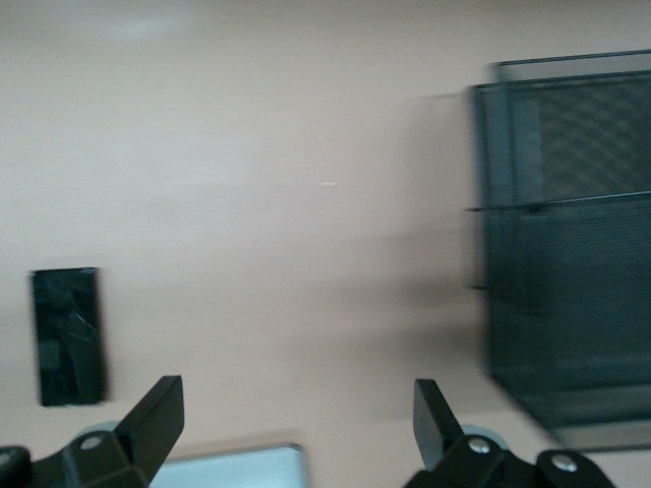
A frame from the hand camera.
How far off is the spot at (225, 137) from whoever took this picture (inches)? about 17.3 in
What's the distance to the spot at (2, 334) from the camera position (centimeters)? about 45.3 cm
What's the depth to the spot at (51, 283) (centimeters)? about 44.2 cm
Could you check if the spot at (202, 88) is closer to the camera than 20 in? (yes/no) yes
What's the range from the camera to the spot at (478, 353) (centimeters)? about 45.5 cm
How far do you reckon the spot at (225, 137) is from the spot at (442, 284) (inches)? about 11.7 in
